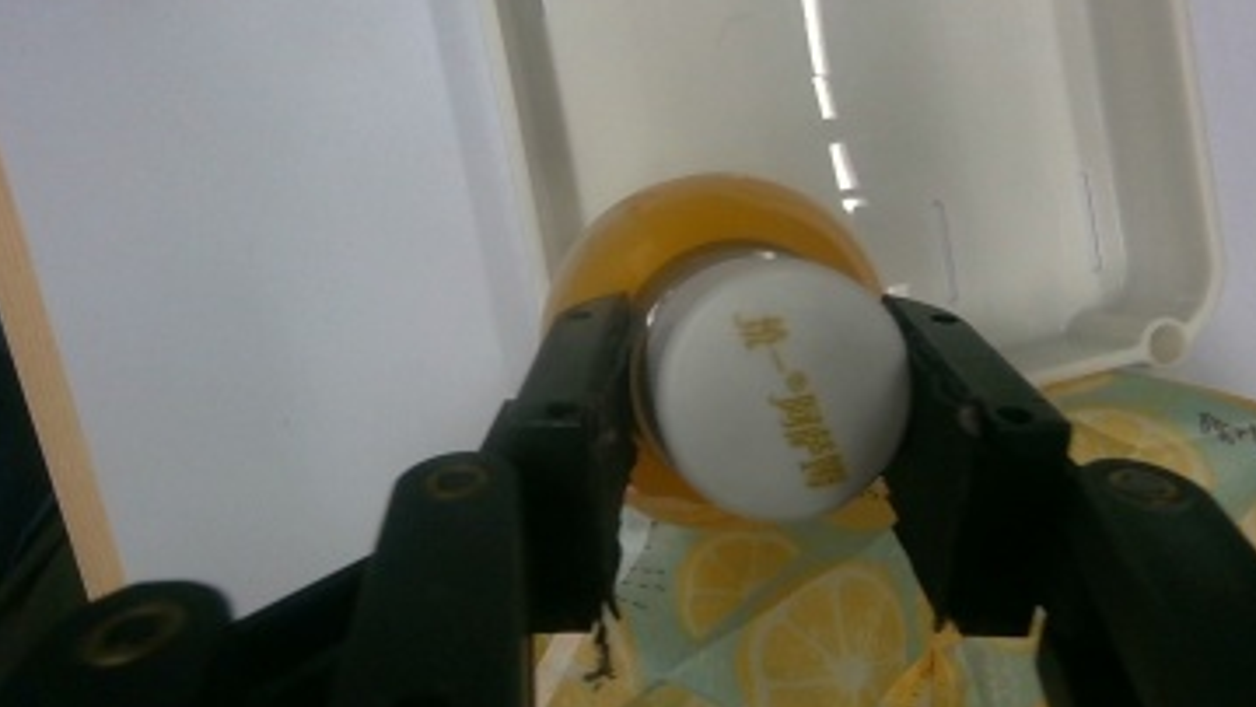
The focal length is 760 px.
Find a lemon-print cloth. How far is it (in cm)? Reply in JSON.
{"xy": [767, 645], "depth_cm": 17.2}
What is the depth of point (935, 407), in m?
0.083
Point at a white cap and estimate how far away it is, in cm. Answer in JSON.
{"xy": [778, 369], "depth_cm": 8.9}
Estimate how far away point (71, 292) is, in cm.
22.8
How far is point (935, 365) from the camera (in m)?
0.088
